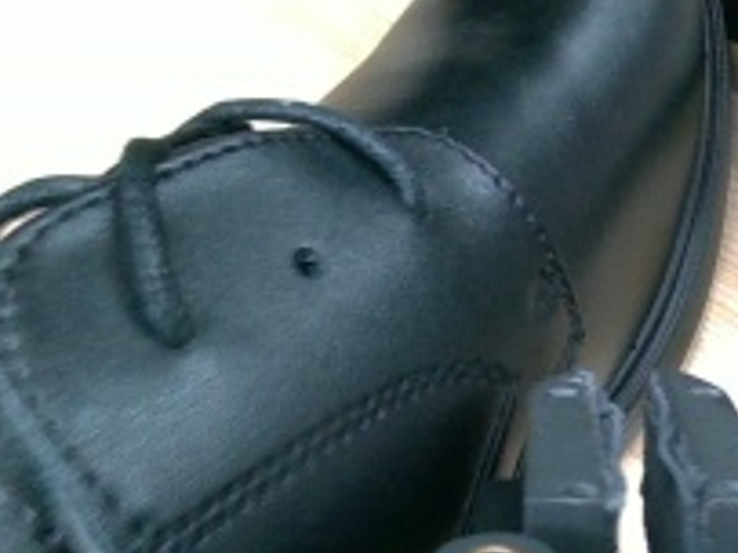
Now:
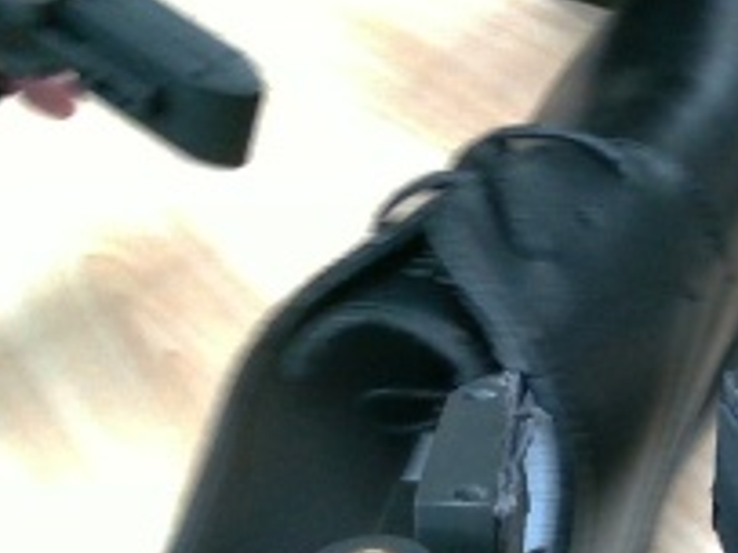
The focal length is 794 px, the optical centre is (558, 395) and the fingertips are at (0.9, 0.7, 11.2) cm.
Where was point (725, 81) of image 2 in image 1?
[595, 47]
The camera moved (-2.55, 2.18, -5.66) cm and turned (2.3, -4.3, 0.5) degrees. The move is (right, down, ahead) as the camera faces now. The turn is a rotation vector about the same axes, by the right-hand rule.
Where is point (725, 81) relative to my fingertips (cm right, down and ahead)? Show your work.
In image 1: (595, 47)
Lens distortion: small
With the camera's turn undone = (595, 47) rotated by (-2.3, 4.3, -0.5) degrees = (651, 82)
Disparity in x = 651 − 725 = -74 px
Pixels from centre = 651 − 558 = 93 px
Depth = (focal length × move right − pixels from centre × move ahead) / disparity = (794 × (-2.55) − 93 × (-5.66)) / (-74) = (-2024.7 − (-526.38)) / (-74) = -1498.32 / (-74) = 20.2 cm
Right of the camera = (x − centre x) × depth / focal length = (725 − 558) × 20.2 / 794 = 4.2 cm
Down from the camera = (y − centre y) × depth / focal length = (81 − 395) × 20.2 / 794 = -8.0 cm
From the fingertips = (right, down, depth) − fingertips = (4.2, -8.0, 20.2) − (0.9, 0.7, 11.2) = (3.3, -8.7, 9.0) cm
Would the fingertips close on that exact spot? no
